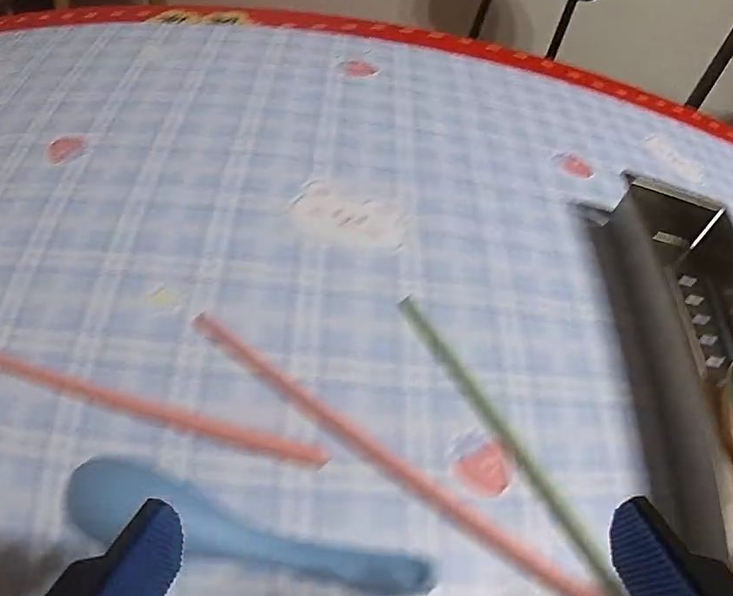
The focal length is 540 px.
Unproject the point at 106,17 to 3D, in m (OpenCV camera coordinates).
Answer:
(-0.244, -0.267, 0.416)

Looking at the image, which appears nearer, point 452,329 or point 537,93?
point 452,329

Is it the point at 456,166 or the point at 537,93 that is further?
the point at 537,93

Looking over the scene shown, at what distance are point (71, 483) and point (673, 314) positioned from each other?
0.963 ft

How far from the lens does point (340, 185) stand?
0.31 metres

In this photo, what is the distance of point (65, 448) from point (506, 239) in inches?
10.13

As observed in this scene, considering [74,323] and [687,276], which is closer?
[74,323]

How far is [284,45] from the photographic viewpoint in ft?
1.34

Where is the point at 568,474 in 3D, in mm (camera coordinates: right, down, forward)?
(93, 80, 227)

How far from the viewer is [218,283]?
0.845 feet

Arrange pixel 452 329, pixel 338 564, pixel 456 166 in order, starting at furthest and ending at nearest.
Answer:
pixel 456 166, pixel 452 329, pixel 338 564

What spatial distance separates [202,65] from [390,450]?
1.047 feet

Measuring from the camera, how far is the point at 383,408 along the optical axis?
232 millimetres

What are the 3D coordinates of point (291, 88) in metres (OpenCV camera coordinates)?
(-0.055, -0.153, 0.370)

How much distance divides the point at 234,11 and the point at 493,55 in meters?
0.24

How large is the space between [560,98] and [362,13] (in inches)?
33.90

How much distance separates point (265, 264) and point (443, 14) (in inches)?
43.28

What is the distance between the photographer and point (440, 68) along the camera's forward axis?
425mm

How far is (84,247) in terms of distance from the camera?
25.8cm

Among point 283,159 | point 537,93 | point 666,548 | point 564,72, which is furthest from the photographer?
point 564,72

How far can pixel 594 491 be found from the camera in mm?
223

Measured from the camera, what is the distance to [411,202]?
315 mm

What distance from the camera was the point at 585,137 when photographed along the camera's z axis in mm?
406
